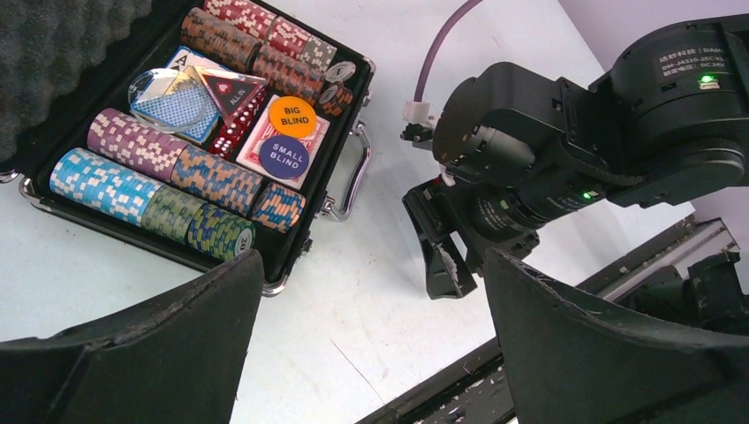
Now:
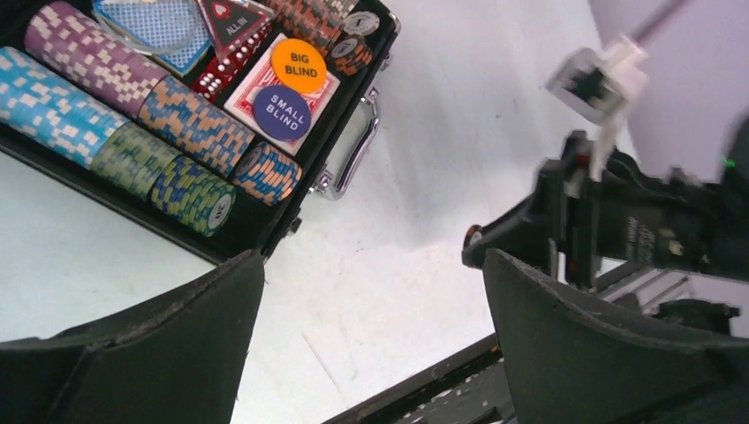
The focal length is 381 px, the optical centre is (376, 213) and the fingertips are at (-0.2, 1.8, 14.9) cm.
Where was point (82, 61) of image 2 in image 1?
[126, 147]
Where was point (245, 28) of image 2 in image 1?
[244, 97]
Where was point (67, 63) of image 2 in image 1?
[116, 150]
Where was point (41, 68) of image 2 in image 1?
[99, 158]
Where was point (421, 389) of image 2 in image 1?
[456, 383]
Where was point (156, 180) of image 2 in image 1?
[189, 225]
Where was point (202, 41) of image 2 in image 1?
[212, 114]
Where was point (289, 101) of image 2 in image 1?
[288, 146]
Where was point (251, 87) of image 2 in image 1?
[255, 142]
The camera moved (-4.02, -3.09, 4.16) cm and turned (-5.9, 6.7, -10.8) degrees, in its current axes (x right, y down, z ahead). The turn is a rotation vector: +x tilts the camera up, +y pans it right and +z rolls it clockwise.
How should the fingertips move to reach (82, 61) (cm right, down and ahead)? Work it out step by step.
In image 1: (126, 147)
Lens distortion: small
Without the rotation = (126, 147) rotated by (5.9, -6.7, 10.8) degrees = (71, 41)
Shift in y = 41 - 61 = -20 px
Pixels from centre = 41 - 213 = -172 px
Depth = (focal length * move down - pixels from centre * move ahead) / shift = (381 * (-3.09) - (-172) * 4.16) / (-20) = (-1177.29 - (-715.52)) / (-20) = -461.77 / (-20) = 23.1 cm
Right of the camera ~ -18.0 cm
Down from the camera ~ -9.4 cm
From the fingertips = (right, down, depth) - fingertips = (-18.0, -9.4, 23.1) - (-0.2, 1.8, 14.9) = (-17.8, -11.2, 8.2) cm
Between the fingers? no
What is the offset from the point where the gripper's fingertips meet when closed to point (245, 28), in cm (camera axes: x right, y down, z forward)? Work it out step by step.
In image 1: (244, 97)
Lens distortion: small
Without the rotation = (244, 97) rotated by (5.9, -6.7, 10.8) degrees = (216, 16)
Shift in x = 216 - 245 = -29 px
Pixels from centre = 216 - 376 = -160 px
Depth = (focal length * move right - pixels from centre * move ahead) / shift = (381 * (-4.02) - (-160) * 4.16) / (-29) = (-1531.62 - (-665.6)) / (-29) = -866.02 / (-29) = 29.9 cm
Right of the camera ~ -10.4 cm
Down from the camera ~ -14.6 cm
From the fingertips = (right, down, depth) - fingertips = (-10.4, -14.6, 29.9) - (-0.2, 1.8, 14.9) = (-10.2, -16.4, 15.0) cm
Between the fingers? no
